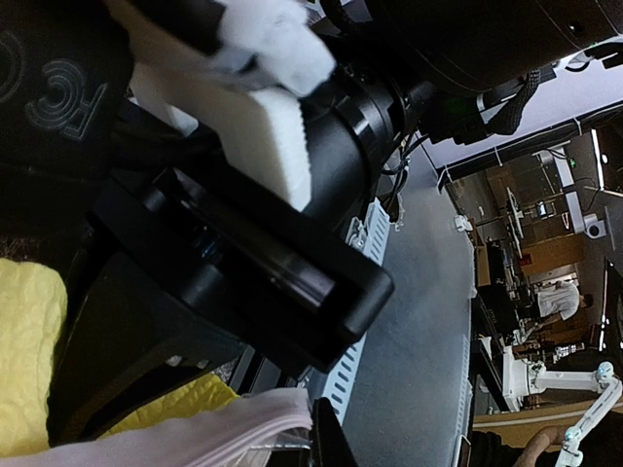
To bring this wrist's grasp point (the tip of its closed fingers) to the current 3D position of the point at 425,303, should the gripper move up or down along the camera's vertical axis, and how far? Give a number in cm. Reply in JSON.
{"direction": "down", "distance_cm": 4.8}

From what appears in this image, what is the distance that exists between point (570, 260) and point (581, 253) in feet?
0.576

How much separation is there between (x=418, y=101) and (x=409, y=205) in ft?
1.430

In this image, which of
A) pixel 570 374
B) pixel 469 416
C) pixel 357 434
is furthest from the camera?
pixel 570 374

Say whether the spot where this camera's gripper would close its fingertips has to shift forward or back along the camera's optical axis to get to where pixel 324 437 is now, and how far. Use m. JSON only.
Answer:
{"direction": "back", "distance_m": 0.023}

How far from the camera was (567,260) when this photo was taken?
333.2cm

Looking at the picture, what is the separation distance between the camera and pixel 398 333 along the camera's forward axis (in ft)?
1.252

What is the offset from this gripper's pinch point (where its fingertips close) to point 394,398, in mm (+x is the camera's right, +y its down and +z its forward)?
(102, 132, 247)

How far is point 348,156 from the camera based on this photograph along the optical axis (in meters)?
0.085

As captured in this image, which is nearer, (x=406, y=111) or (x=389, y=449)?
(x=406, y=111)

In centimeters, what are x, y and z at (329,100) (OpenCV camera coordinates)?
(0.7, -3.5, 8.3)

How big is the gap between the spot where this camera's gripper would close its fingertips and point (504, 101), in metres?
0.157

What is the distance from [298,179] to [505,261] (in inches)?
153.88

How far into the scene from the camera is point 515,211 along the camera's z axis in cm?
360.5

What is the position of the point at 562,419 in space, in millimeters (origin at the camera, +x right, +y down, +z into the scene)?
(1362, 973, 1192)

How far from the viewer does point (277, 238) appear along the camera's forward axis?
62 millimetres

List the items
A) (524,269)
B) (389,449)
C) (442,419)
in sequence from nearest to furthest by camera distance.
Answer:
(389,449), (442,419), (524,269)

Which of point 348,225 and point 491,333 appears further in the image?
point 491,333

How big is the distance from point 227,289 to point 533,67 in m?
0.090

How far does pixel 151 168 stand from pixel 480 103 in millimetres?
135

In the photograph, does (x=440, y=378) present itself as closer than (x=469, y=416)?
Yes

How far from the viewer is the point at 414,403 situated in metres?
0.371

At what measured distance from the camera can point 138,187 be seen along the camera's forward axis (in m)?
0.064

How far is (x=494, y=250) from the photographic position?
3301 mm

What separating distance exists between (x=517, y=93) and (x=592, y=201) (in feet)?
2.217

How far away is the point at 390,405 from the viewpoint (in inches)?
12.95

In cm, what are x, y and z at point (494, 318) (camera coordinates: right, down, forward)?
(213.5, 93.3, 321.6)
